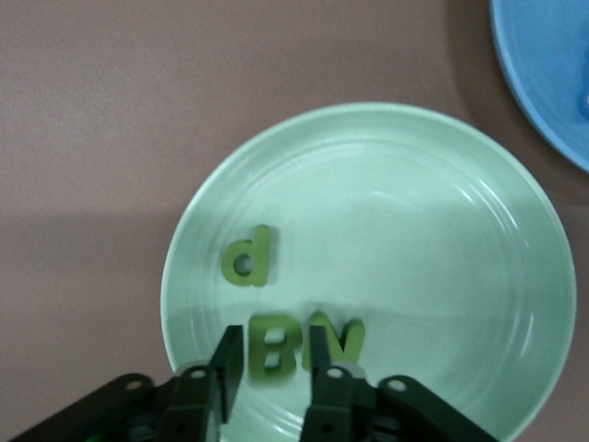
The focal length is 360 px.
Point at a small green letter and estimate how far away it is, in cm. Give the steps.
Pixel: (272, 363)
Edges: (275, 315), (275, 379)
Apparent size = 379 − 315 = 64 px
Physical size ≈ 3.4 cm
Distance from the camera = focal length × physical size / apparent size = 360 × 3.4 / 64 = 19.1 cm
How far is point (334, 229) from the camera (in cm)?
18.7
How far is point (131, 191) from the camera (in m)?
0.190
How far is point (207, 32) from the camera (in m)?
0.178
